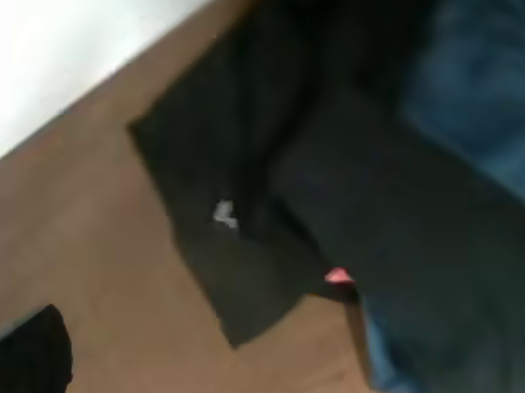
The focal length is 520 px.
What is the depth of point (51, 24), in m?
0.520
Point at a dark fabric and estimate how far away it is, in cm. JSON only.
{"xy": [486, 290], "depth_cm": 35.0}
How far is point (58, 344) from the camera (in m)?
0.091
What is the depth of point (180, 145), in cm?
50.2
